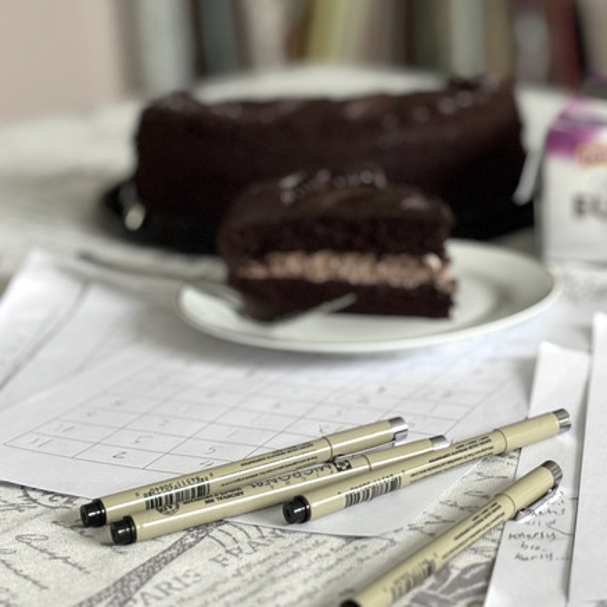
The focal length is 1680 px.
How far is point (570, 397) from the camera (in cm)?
66.1
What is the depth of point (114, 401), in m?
0.660
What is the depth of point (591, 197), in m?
0.828
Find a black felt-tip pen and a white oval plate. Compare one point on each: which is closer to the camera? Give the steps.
Black felt-tip pen: pixel (262, 492), depth ≈ 57.4 cm
White oval plate: pixel (470, 315), depth ≈ 75.2 cm
Compare the depths: 57.4 < 75.2
Closer to the camera: black felt-tip pen
